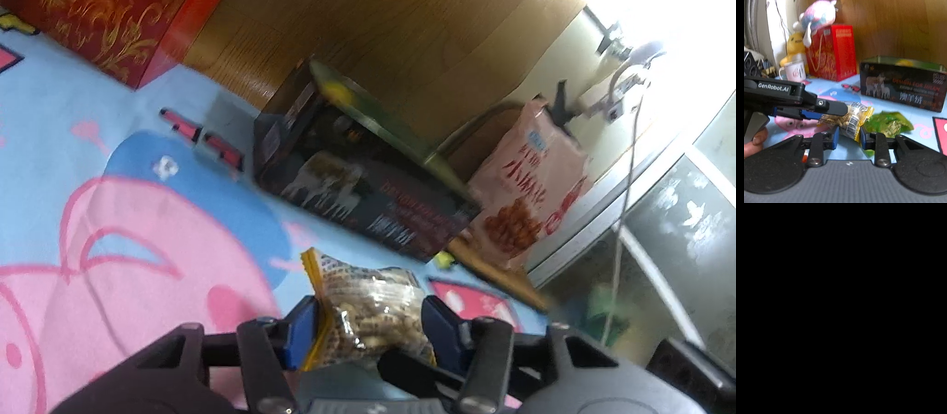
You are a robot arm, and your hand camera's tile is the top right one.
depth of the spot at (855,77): 41 cm.
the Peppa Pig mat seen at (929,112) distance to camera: 19 cm.
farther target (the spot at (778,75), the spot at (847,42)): The spot at (778,75).
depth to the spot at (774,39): 59 cm.
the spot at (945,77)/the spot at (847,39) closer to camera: The spot at (945,77).
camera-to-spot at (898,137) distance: 8 cm.
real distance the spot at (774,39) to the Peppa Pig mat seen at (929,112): 88 cm.
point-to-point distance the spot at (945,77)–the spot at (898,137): 17 cm.
